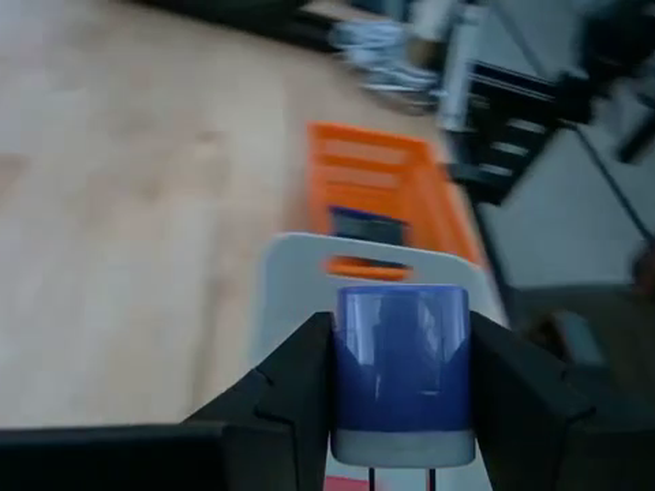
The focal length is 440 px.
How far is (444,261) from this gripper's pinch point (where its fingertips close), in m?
0.16

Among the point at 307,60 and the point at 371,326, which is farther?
the point at 307,60

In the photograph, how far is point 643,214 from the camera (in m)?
2.19

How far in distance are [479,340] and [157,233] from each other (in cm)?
28.0

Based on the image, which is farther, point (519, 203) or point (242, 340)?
point (519, 203)

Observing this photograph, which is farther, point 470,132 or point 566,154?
point 566,154

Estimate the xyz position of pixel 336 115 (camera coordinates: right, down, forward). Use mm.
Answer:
(10, -141, 482)

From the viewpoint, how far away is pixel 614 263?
6.116 feet

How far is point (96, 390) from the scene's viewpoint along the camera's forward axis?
244 millimetres

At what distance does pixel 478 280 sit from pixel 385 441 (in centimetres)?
19.2

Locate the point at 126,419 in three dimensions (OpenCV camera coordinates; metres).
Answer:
(-0.107, 0.093, 0.239)

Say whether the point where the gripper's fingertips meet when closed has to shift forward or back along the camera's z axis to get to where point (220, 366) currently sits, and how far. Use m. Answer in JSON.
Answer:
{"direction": "forward", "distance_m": 0.162}

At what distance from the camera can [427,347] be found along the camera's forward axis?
0.09 m

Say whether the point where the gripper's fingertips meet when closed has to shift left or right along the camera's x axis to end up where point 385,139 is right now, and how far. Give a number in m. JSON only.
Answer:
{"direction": "right", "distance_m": 0.034}

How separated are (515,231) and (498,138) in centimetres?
128.6

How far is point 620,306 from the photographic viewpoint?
63.5 cm

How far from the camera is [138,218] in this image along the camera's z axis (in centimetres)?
32.6

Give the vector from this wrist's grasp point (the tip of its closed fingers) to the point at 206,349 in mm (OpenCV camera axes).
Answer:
(-90, 44, 166)

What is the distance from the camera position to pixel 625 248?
196.6cm

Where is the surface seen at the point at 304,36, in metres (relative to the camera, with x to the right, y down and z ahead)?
(-0.027, -0.260, 0.551)

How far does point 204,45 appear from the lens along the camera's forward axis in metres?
0.50

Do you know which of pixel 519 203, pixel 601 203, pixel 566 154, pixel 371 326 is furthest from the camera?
pixel 566 154

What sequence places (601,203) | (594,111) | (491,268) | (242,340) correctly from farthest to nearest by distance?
(601,203)
(594,111)
(491,268)
(242,340)

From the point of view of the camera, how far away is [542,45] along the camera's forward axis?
3.31 metres

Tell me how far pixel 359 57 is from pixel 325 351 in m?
0.51

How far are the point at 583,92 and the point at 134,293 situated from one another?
64.9cm

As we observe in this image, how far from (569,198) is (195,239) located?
223.0 centimetres
